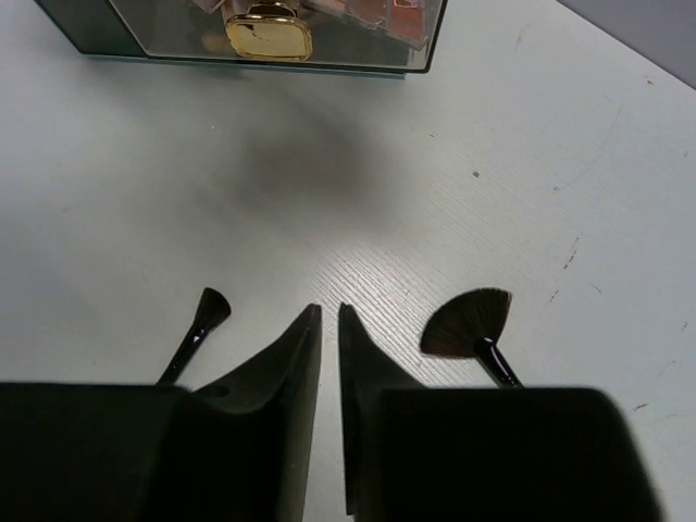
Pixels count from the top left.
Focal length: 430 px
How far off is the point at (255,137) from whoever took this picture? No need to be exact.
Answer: 40 centimeters
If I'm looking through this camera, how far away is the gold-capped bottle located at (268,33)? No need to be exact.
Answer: 20 centimeters
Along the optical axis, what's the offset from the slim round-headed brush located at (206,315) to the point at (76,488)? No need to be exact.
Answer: -32 centimeters
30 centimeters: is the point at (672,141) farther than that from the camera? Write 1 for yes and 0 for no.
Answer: 1
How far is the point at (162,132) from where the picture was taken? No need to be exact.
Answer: 41 centimeters
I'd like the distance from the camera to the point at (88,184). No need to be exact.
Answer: 39 centimeters
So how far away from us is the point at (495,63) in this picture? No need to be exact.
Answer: 42 centimeters
